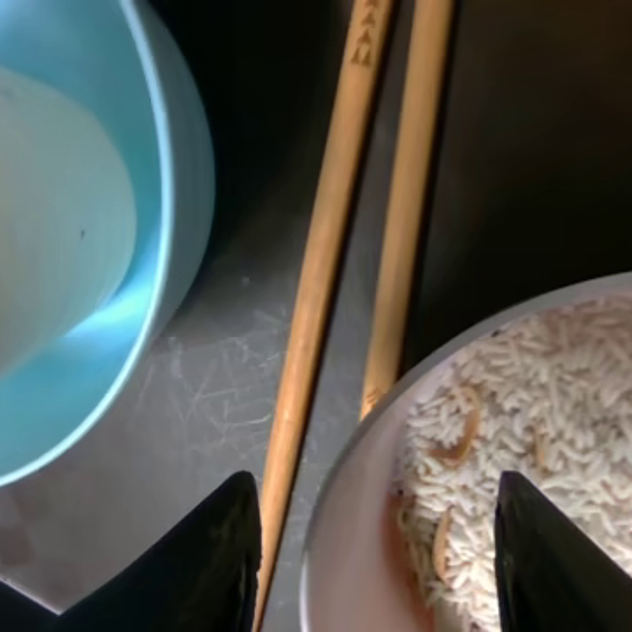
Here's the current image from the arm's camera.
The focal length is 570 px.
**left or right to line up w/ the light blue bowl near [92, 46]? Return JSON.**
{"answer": "left"}

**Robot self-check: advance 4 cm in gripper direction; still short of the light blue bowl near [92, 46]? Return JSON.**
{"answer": true}

